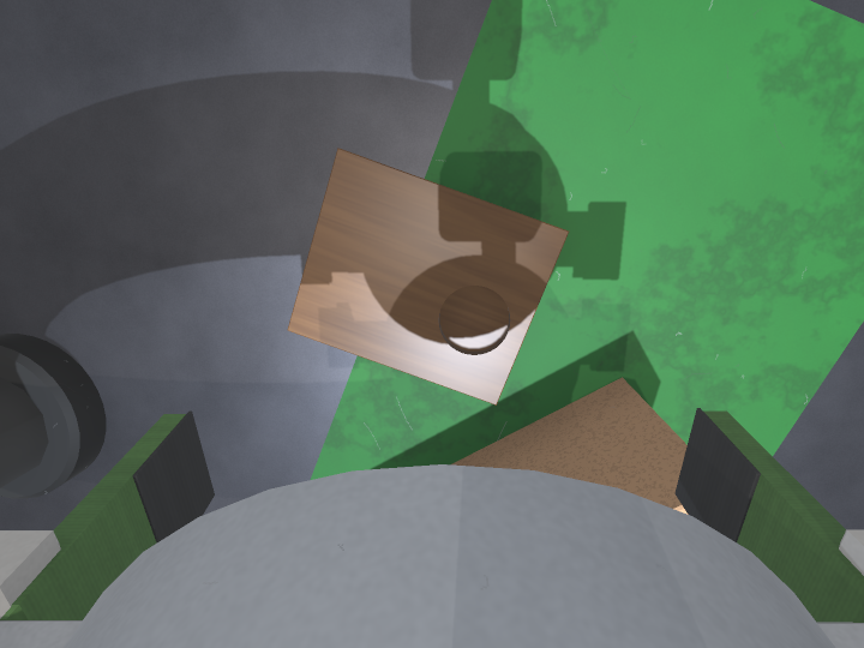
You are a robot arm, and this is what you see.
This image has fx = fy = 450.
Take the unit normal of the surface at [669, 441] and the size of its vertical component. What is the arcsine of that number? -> 0 deg
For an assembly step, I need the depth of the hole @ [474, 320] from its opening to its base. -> 0.6 cm
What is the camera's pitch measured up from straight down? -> 14 deg
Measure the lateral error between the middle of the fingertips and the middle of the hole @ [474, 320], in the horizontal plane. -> 0.9 cm
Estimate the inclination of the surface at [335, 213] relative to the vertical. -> 90 deg
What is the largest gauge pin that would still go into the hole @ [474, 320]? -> 3.4 cm
